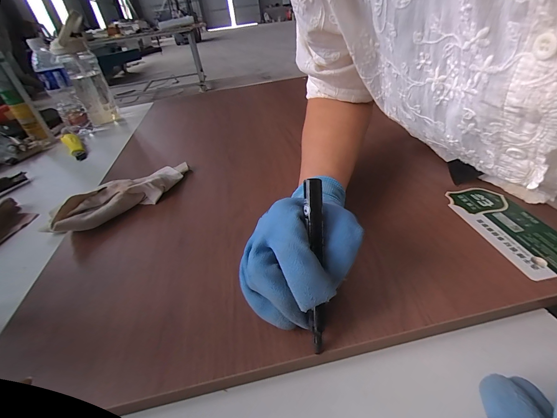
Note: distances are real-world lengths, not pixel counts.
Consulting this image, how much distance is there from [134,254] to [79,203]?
127 mm

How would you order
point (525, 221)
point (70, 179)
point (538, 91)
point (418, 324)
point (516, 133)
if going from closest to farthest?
point (538, 91) < point (516, 133) < point (418, 324) < point (525, 221) < point (70, 179)

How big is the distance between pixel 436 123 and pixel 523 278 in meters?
0.161

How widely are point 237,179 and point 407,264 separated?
0.275 meters

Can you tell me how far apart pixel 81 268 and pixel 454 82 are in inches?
15.73

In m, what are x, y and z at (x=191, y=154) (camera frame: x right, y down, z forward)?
(-0.166, -0.104, 0.518)

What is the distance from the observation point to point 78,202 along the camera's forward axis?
1.216ft

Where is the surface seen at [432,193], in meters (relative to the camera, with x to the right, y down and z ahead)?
(0.198, -0.019, 0.351)

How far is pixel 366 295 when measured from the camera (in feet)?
0.783

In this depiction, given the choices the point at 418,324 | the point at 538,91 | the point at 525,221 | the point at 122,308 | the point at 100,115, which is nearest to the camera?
the point at 538,91

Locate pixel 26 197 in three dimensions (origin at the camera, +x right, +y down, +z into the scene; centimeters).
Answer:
(-50.5, -2.2, 54.5)

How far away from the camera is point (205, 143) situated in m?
0.553

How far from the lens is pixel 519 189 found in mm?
310

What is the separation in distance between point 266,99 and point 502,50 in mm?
639

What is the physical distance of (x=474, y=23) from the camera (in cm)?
14.1

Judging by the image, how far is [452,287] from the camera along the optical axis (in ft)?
0.787

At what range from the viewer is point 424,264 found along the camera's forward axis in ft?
0.863

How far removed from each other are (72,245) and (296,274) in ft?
1.031

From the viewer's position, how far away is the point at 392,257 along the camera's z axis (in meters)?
0.270

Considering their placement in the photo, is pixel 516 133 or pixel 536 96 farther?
pixel 516 133

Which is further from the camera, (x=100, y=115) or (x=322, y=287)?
(x=100, y=115)

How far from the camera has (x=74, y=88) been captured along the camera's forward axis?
74.9 cm
